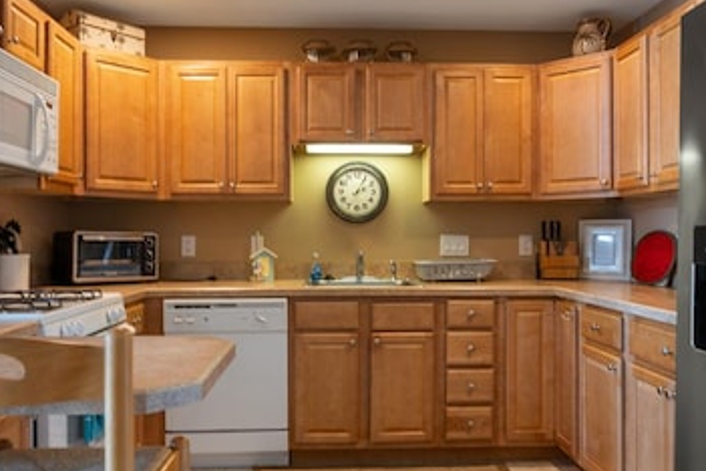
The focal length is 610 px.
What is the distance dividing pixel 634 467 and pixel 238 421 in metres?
1.79

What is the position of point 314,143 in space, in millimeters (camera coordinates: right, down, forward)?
(-219, -509, 3441)

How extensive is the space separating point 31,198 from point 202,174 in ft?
2.89

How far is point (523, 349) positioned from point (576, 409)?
388mm

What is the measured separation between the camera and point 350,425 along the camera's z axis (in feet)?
9.94

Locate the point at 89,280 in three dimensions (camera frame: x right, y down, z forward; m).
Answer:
(-1.39, 0.24, 3.16)

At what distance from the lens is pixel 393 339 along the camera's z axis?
3.07 metres

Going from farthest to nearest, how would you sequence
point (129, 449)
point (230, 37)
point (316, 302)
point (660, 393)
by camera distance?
point (230, 37) → point (316, 302) → point (660, 393) → point (129, 449)

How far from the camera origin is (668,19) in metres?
2.70

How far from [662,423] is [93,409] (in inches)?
76.8

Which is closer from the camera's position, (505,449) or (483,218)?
(505,449)

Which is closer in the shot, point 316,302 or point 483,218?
point 316,302

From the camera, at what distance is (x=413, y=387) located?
306 cm

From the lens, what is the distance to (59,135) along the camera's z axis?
9.33 feet

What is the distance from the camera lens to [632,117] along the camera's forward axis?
299cm

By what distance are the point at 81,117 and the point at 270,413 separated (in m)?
1.77

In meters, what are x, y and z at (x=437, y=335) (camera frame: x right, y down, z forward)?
(0.43, 0.51, 3.08)

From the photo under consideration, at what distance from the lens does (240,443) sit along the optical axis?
2.98 m

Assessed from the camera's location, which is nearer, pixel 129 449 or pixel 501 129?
pixel 129 449

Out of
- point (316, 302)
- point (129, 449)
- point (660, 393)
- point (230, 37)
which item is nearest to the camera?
point (129, 449)

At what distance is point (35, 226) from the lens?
3.18 m

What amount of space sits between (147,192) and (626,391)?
252 centimetres

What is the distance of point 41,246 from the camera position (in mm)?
3220
